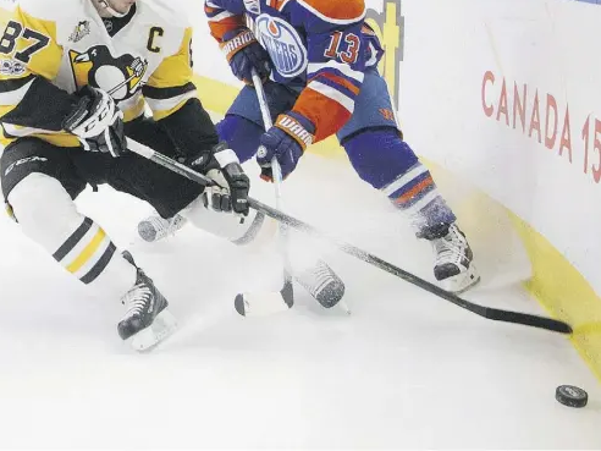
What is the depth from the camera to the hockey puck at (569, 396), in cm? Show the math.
Edges: (555, 392), (588, 399)
Physical span across the line of sight ≈ 6.6 cm
Span in pixels = √((588 − 555)² + (399 − 392)²) = 34 px
Focal length ≈ 910 px
Distance = focal length × physical span / span in pixels = 910 × 6.6 / 34 = 176.6 cm
